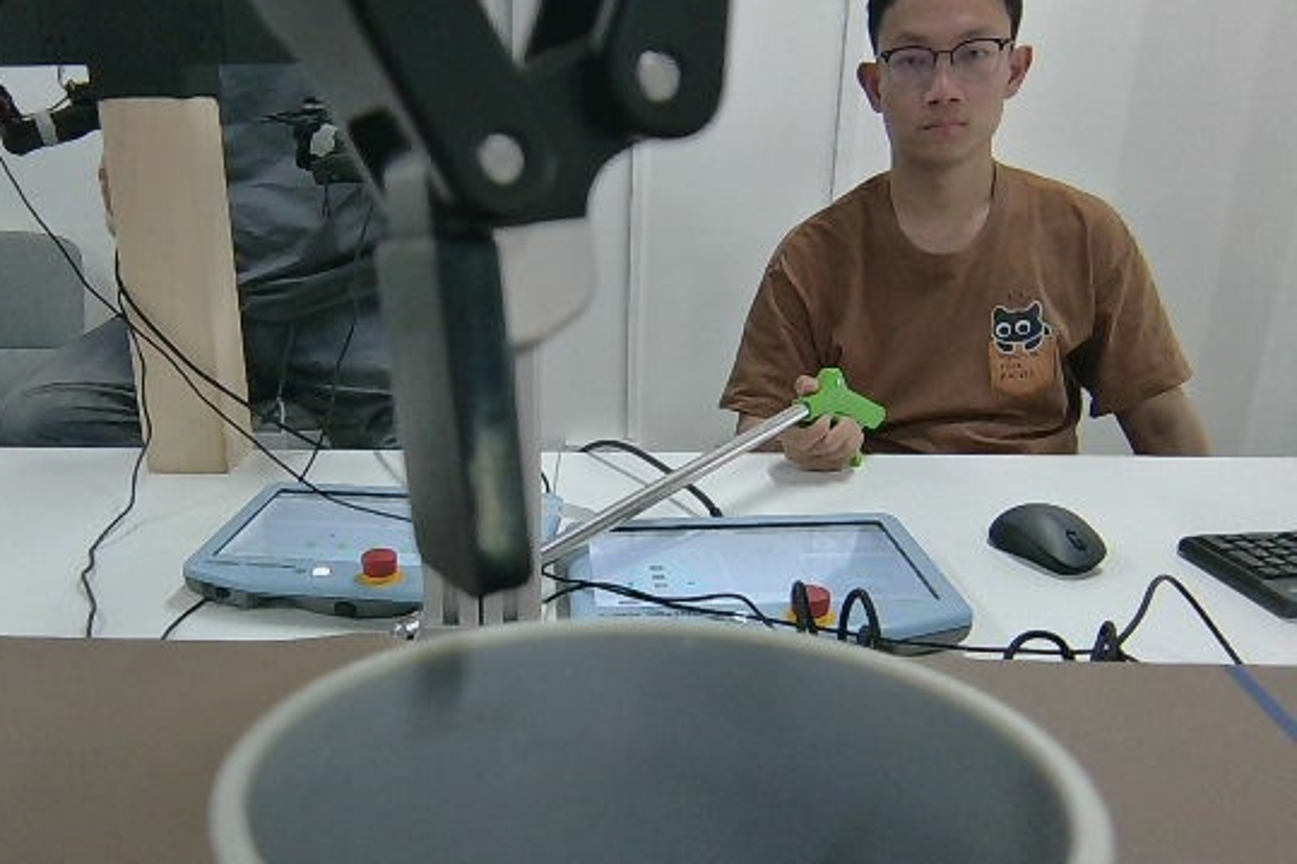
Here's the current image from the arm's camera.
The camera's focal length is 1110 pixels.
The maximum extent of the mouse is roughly 96 millimeters.
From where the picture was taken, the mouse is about 976 millimeters away.
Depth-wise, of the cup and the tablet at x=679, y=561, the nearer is the cup.
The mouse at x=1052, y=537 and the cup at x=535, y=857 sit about 948 millimeters from each other.
